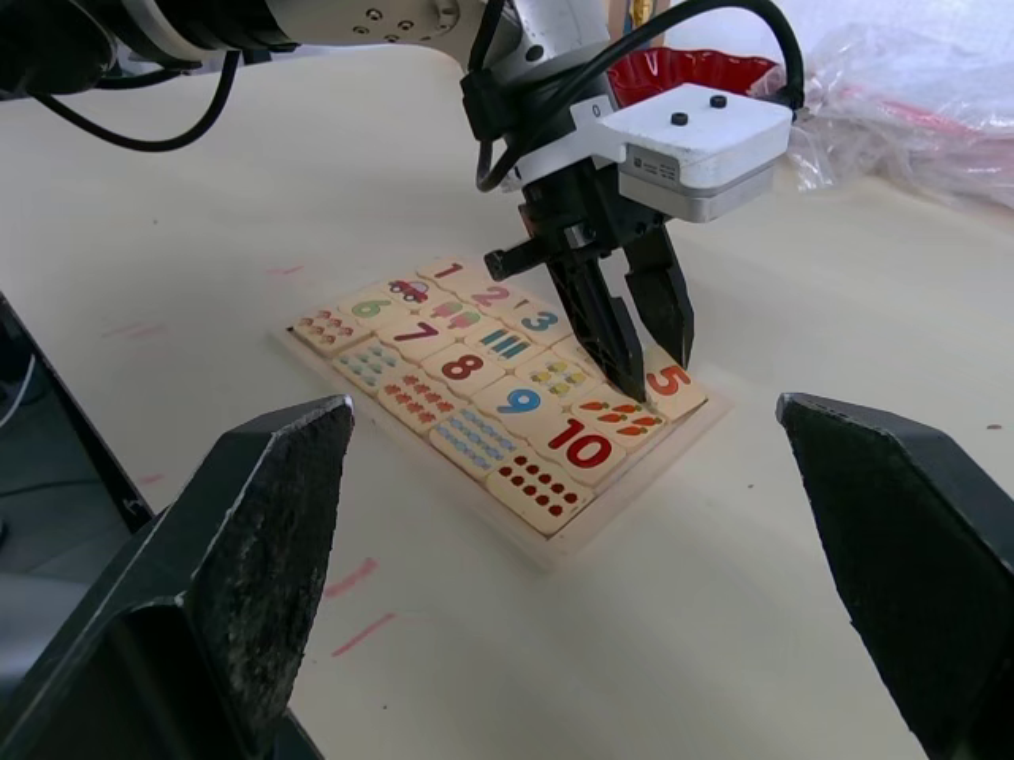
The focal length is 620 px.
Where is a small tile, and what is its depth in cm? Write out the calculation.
Position in the image: (529, 483)
Opposite edges: (504, 464), (573, 518)
Size in the image = √((573 - 504)² + (518 - 464)²) = 88 px
Actual size ≈ 3.6 cm
Distance from the camera = focal length · actual size / size in the image = 620 · 3.6 / 88 = 25.4 cm
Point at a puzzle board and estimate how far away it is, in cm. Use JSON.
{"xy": [469, 368], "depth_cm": 30.3}
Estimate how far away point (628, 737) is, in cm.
17.8
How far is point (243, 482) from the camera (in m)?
0.066
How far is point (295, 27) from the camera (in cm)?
24.0
